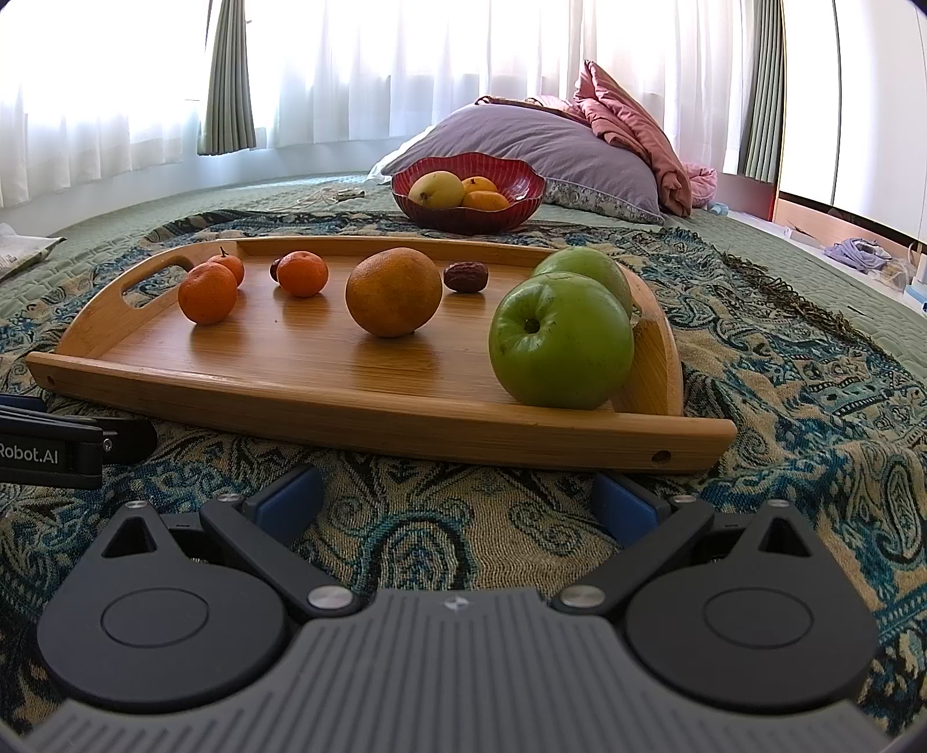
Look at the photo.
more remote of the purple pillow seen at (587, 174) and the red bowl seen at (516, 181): purple pillow
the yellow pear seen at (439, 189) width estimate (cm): 7.1
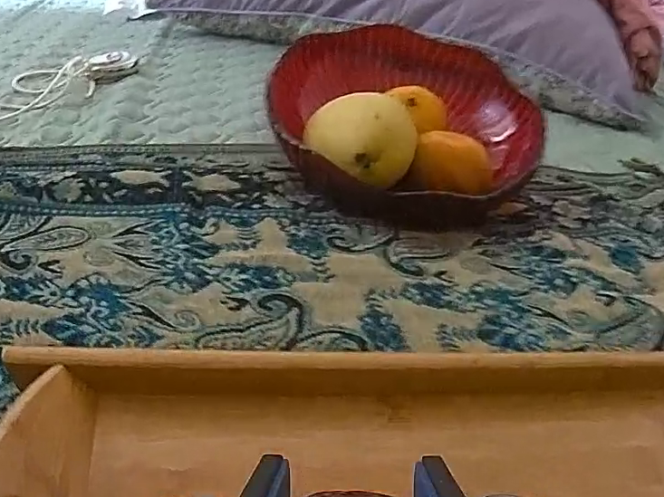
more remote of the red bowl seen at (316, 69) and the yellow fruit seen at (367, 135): red bowl
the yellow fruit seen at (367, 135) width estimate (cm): 7.2
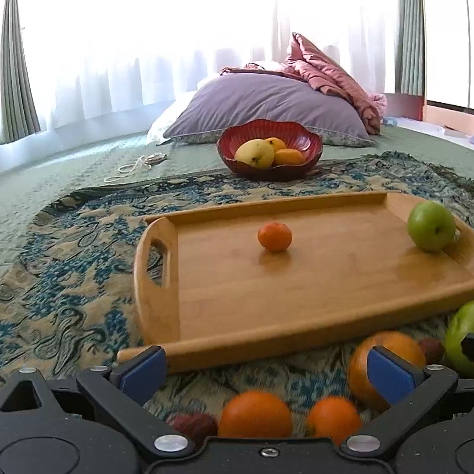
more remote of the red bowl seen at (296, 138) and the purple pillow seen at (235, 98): purple pillow
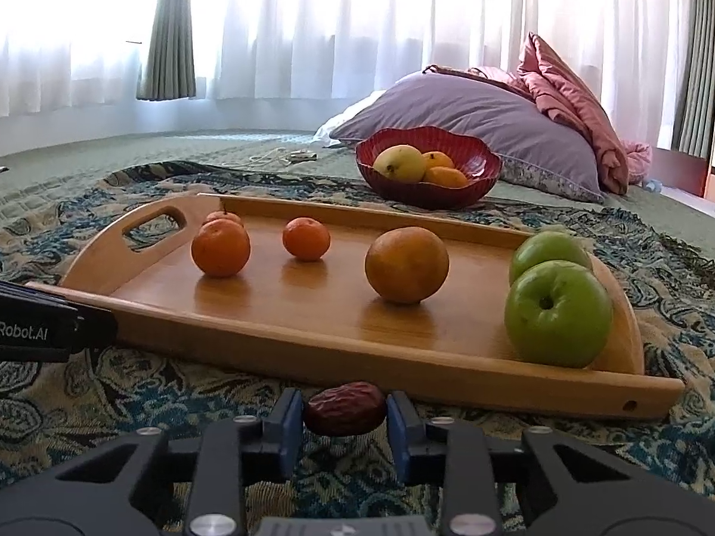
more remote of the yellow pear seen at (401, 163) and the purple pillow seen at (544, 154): purple pillow
